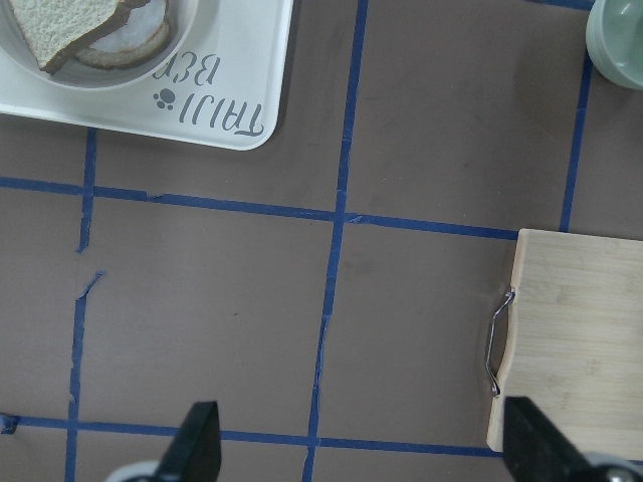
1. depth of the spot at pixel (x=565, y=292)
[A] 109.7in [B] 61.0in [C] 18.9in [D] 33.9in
C
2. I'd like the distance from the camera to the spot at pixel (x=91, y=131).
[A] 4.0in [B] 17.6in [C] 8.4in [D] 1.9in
B
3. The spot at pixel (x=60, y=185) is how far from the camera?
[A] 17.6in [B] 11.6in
A
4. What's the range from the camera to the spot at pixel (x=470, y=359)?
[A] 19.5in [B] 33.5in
A
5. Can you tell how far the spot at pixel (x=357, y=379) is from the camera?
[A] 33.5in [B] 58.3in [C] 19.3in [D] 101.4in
C
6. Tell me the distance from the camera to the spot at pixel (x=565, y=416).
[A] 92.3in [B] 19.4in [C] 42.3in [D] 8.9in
B
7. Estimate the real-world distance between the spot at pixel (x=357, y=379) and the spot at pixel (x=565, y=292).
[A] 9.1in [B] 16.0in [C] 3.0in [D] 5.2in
A
